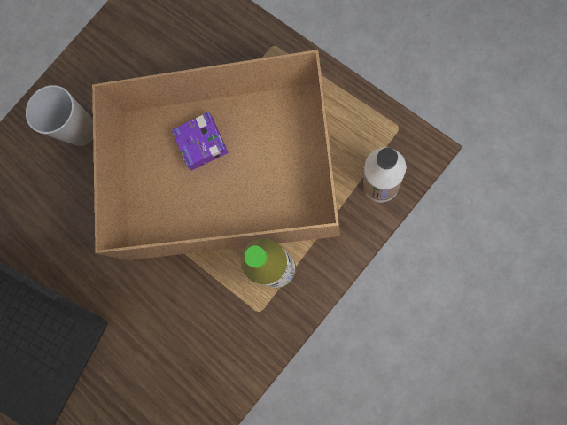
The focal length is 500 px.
Is it the case that the box seen at (199, 141) is closer to the camera than the bottle seen at (267, 263)?
no
I want to know how far the spot at pixel (188, 31) is from the camera. Tell me briefly.
About 1.018 m from the camera.
what depth is the cup seen at (56, 113) at
Tell me briefly.
I'd estimate 0.970 m.
What's the range from the camera to the spot at pixel (330, 203)? Tell me briefly.
That's 0.908 m.
If you stretched a string from the bottle seen at (267, 263) straight to the cup seen at (56, 113), how long would it be? Tell me briefly.
Approximately 0.552 m.
What distance separates the spot at pixel (408, 366) from the box seen at (199, 141)? Tell me briefly.
1.157 m or so.
quick q: the spot at pixel (408, 366) under 2.8 m from the cam?
yes
In this picture, how far from the camera is the spot at pixel (209, 228)? Tell me briefly.
0.929 m from the camera.
